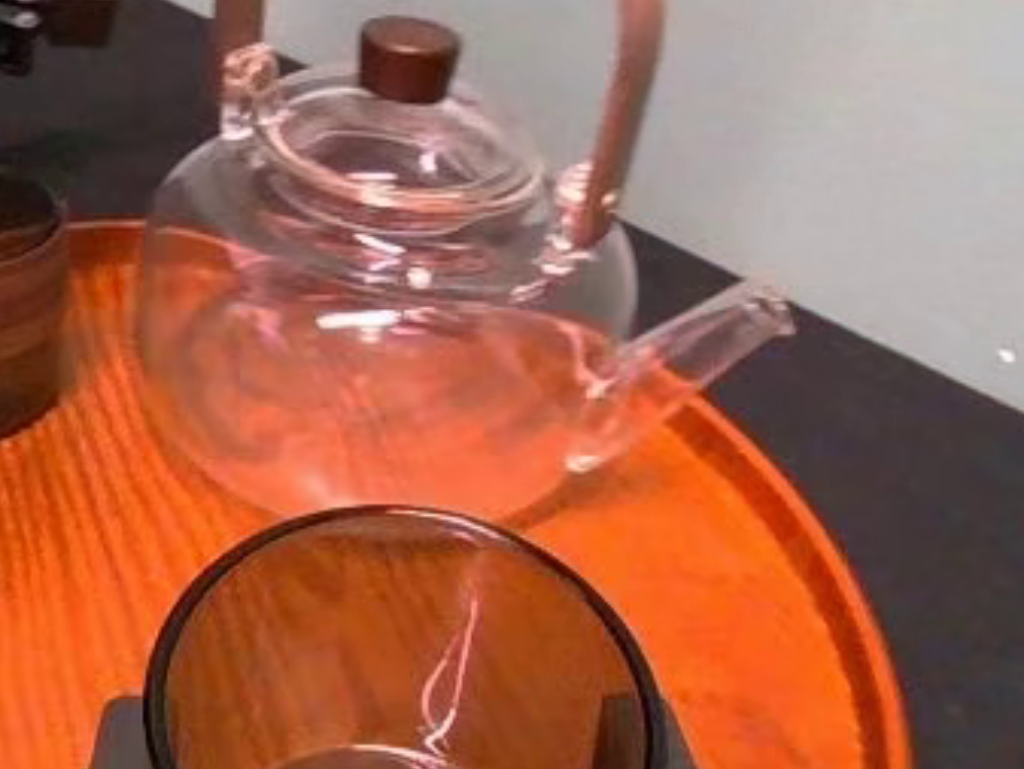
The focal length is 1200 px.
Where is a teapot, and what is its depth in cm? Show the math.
Location: (387, 305)
Edge pixels: (144, 237), (653, 63)
Span in the image = sqrt((653 - 144)^2 + (237 - 63)^2) = 538 px
Physical span ≈ 14.1 cm
Distance = focal length * physical span / span in the image = 1200 * 14.1 / 538 = 31.4 cm
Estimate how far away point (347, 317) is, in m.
0.297
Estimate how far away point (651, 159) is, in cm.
51.8
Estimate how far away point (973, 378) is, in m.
0.442
